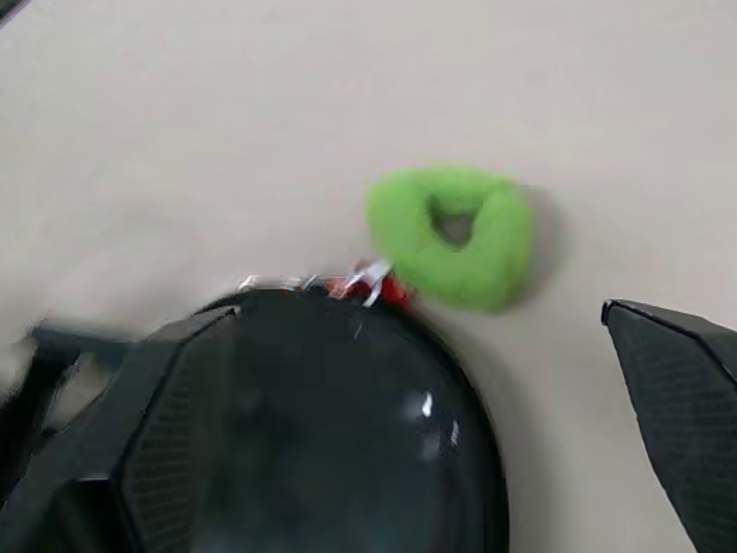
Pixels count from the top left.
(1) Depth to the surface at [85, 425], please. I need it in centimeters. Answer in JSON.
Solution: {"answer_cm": 6.5}
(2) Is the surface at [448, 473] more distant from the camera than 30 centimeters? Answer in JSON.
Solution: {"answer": false}
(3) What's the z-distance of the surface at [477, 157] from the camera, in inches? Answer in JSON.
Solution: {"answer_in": 10.0}
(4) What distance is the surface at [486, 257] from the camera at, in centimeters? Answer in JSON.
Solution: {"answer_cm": 20.0}
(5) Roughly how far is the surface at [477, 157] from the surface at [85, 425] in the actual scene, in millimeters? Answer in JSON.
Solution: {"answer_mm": 218}
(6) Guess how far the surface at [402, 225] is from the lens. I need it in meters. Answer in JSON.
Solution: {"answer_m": 0.219}
